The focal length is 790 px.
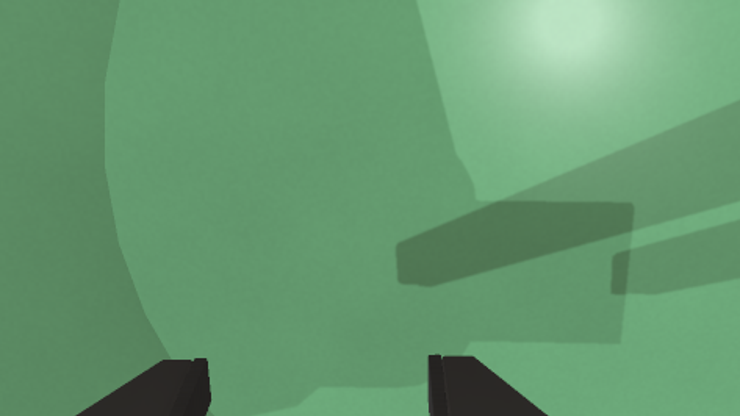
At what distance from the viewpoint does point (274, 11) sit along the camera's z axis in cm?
10.0

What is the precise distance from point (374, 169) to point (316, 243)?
0.01m

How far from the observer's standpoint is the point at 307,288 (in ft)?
0.37

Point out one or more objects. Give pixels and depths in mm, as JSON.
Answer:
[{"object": "plate", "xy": [405, 183], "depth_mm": 107}]

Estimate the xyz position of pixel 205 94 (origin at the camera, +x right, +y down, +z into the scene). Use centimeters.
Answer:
(-2.2, -1.5, 10.5)

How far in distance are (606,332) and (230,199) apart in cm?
5.7

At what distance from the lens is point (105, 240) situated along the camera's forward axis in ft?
0.37

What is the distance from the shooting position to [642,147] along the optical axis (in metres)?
0.10

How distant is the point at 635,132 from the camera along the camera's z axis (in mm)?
102

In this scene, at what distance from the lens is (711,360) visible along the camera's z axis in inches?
4.46

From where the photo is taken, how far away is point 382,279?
0.11m

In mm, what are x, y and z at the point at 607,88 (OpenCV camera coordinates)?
(31, -15, 100)

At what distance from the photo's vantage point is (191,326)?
118 mm

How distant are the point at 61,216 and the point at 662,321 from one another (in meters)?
0.09

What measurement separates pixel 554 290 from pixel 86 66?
7.0 cm
